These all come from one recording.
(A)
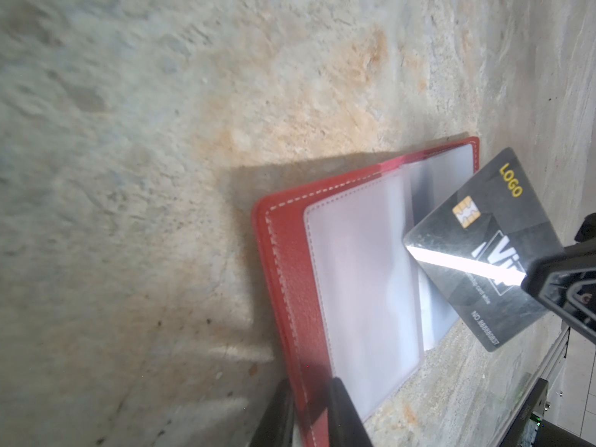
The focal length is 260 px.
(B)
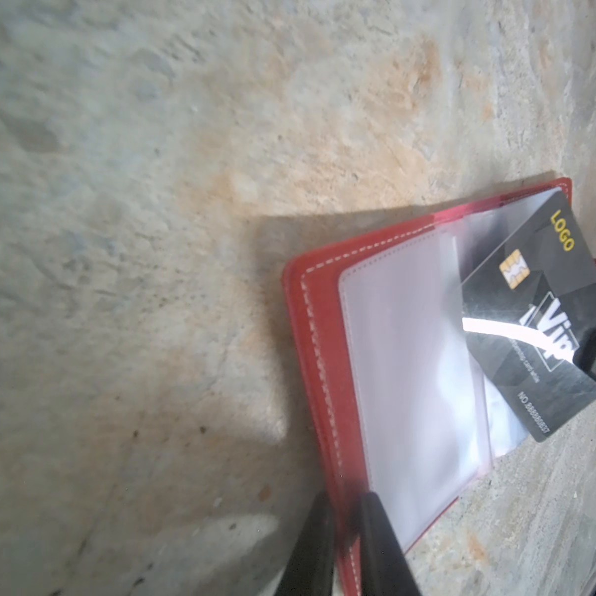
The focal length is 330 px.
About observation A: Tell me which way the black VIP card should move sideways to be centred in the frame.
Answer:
Left
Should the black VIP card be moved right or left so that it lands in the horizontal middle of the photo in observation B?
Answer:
Left
